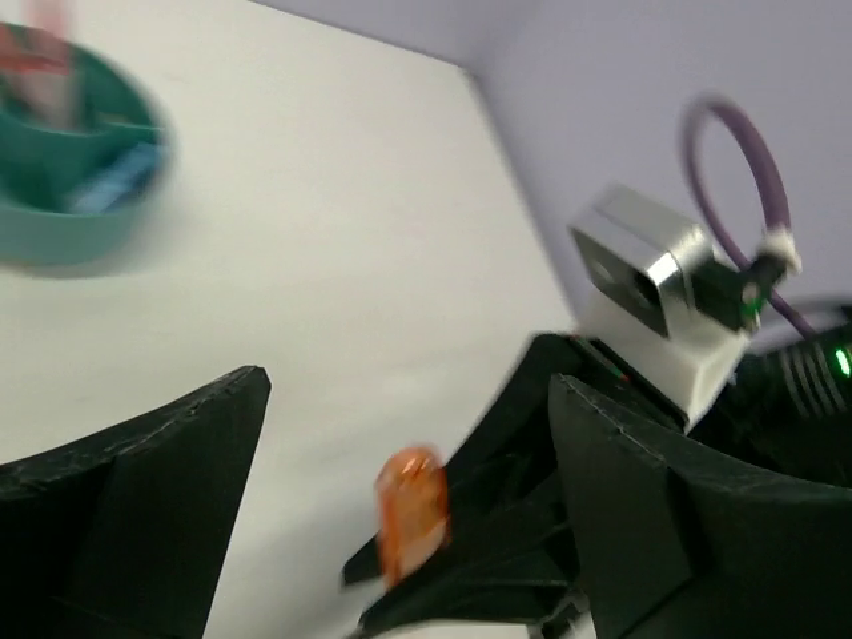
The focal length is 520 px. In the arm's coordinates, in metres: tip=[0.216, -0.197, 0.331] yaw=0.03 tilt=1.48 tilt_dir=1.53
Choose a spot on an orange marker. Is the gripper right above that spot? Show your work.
Orange marker: pixel (413, 491)
Where the gripper would land: (124, 540)
Offset right in the image ≈ 0.021 m
Offset up in the image ≈ -0.023 m (as if seen from straight overhead; perspective puts the point's pixel above the landing spot)
Image right, in the arm's axes = (cos(yaw), sin(yaw)) = (cos(0.03), sin(0.03)) = (1.000, 0.030)
Image up, in the arm's axes = (-sin(yaw), cos(yaw)) = (-0.030, 1.000)
Move = offset right × image right + offset up × image up = 0.021 × (1.000, 0.030) + (-0.023) × (-0.030, 1.000) = (0.022, -0.022) m
Goal = tip + move = (0.216, -0.197) + (0.022, -0.022) = (0.238, -0.219) m
Distance to move = √(0.022² + (-0.022)²) = 0.031 m
Lined up (within 0.02 m)? 0.031 ≥ 0.02, so no
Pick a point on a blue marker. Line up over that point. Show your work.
Blue marker: pixel (123, 176)
Where the gripper would land: (124, 540)
Offset right in the image ≈ -0.089 m
Offset up in the image ≈ 0.225 m
Image right, in the arm's axes = (cos(yaw), sin(yaw)) = (cos(0.03), sin(0.03)) = (1.000, 0.030)
Image up, in the arm's axes = (-sin(yaw), cos(yaw)) = (-0.030, 1.000)
Move = offset right × image right + offset up × image up = -0.089 × (1.000, 0.030) + 0.225 × (-0.030, 1.000) = (-0.096, 0.222) m
Goal = tip + move = (0.216, -0.197) + (-0.096, 0.222) = (0.120, 0.025) m
Distance to move = √((-0.096)² + 0.222²) = 0.242 m
Lined up already (within 0.02 m)? 0.242 ≥ 0.02, so no
